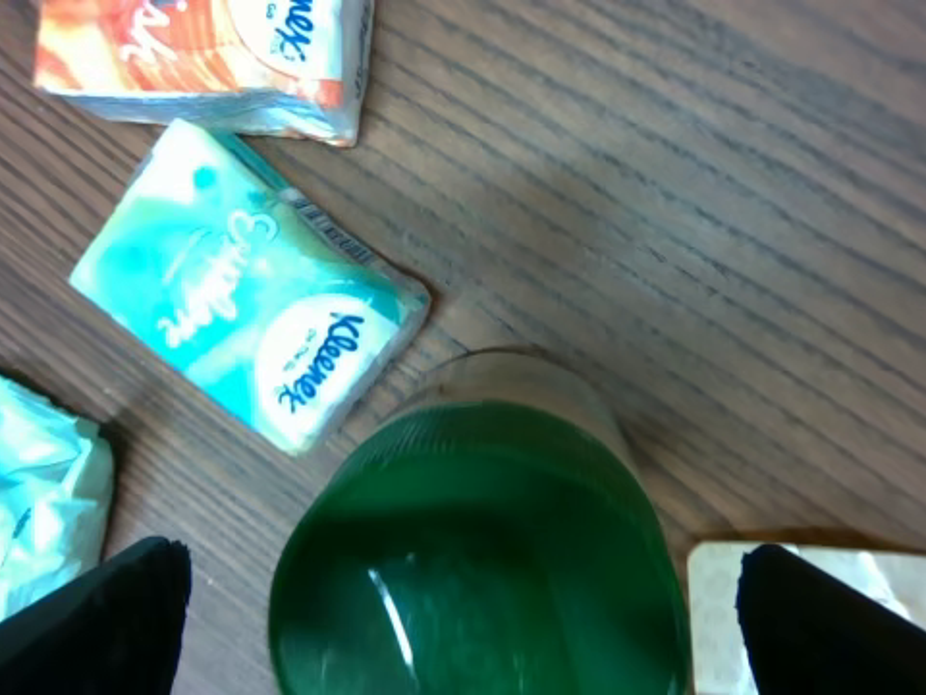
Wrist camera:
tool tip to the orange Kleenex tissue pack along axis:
8.0 centimeters
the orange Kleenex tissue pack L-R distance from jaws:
5.3 centimeters left
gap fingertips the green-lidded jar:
1.4 centimeters
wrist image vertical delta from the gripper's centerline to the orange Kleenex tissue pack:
7.0 centimeters up
